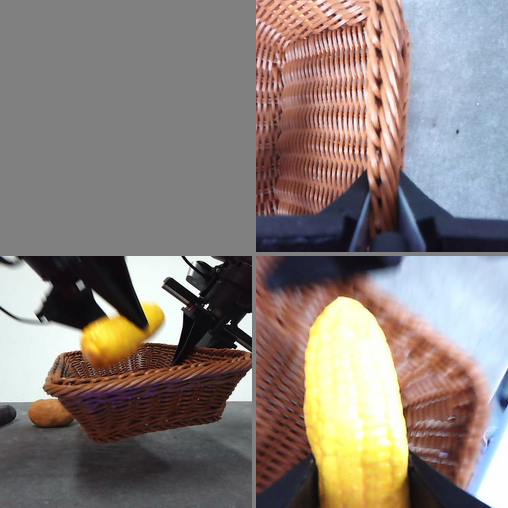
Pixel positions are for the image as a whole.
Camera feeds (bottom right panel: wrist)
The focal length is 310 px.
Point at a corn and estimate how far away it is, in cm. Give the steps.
Position in the image: (354, 439)
Edges: (307, 438), (406, 426)
Size in pixels = √((406 − 307)² + (438 − 426)²) = 100 px
Actual size ≈ 3.5 cm
Depth = focal length × actual size ÷ size in pixels = 310 × 3.5 ÷ 100 = 10.8 cm
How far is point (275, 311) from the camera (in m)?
0.246
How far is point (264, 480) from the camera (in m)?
0.210
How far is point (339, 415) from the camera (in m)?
0.102
